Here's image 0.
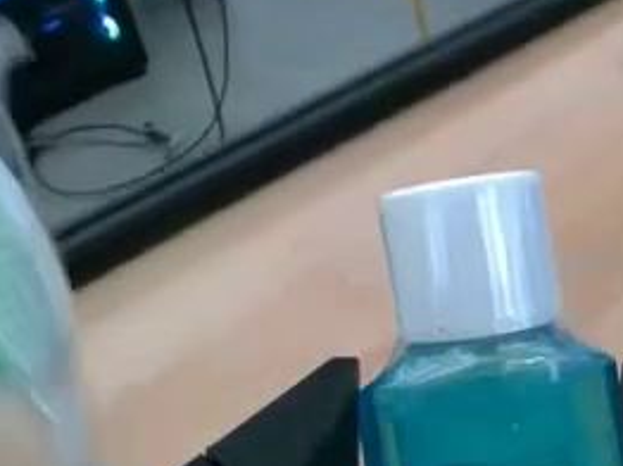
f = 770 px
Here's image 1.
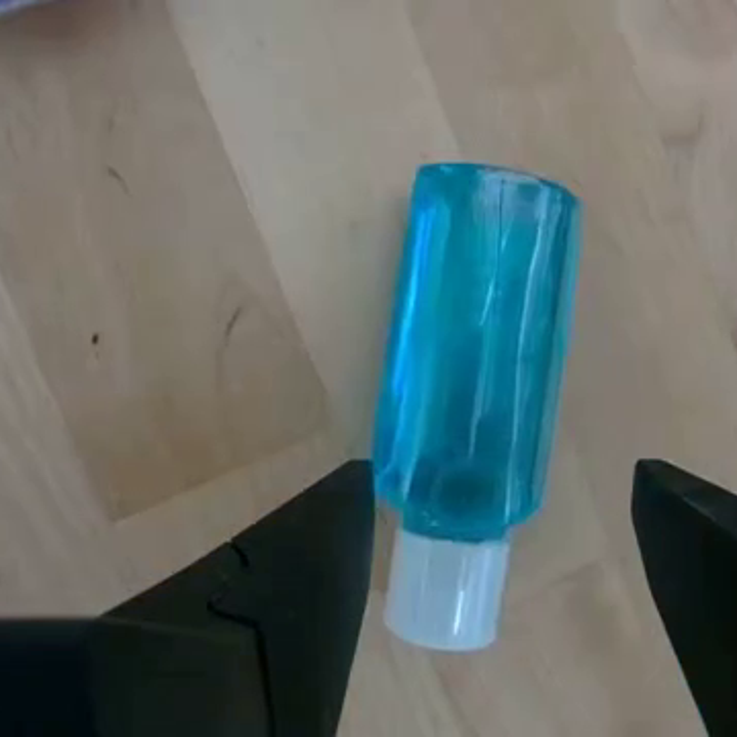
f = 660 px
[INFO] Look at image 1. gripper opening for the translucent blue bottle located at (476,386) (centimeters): 3.3
